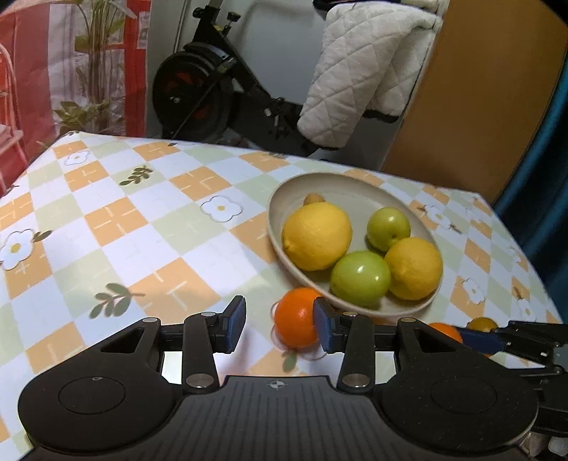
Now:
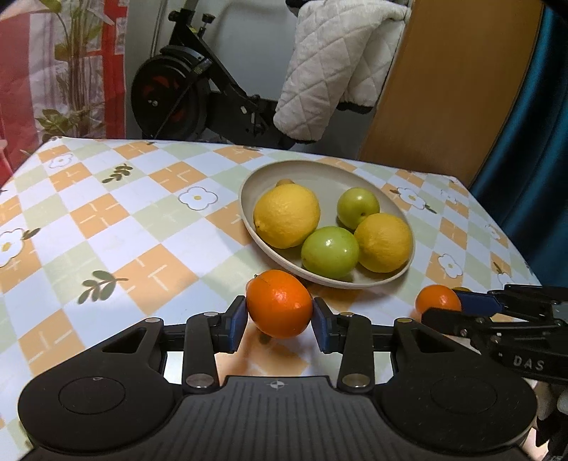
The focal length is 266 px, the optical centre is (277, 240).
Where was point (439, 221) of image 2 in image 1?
[464, 242]
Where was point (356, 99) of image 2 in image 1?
[383, 107]
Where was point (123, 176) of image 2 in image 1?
[142, 179]
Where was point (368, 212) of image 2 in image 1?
[399, 235]
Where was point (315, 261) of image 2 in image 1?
[345, 287]
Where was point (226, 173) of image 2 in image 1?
[251, 182]
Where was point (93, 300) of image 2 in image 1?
[106, 315]
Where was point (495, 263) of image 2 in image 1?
[516, 288]
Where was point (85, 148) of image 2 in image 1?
[103, 145]
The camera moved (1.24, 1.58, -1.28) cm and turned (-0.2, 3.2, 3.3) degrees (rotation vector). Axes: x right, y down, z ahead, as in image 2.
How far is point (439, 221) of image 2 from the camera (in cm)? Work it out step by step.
Match in image 1: (464, 242)
Lens distortion: too large to triangulate
Depth ≈ 36.2 cm
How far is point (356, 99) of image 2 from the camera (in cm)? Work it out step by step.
Match in image 1: (383, 107)
Lens distortion: too large to triangulate
Depth ≈ 68.3 cm
